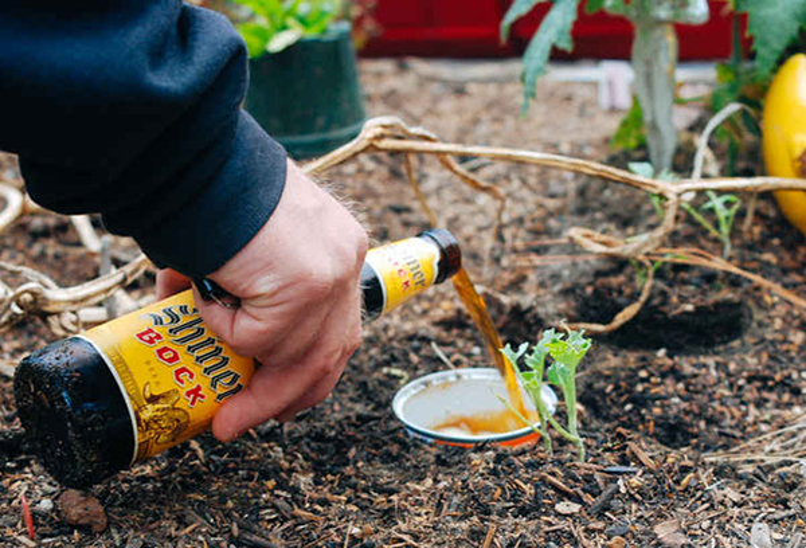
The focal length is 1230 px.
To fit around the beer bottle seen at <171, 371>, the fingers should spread 6 centimetres.
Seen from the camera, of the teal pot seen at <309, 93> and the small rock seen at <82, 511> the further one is the teal pot.
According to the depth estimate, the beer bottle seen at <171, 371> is 58 centimetres from the camera.
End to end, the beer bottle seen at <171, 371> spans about 22 centimetres.
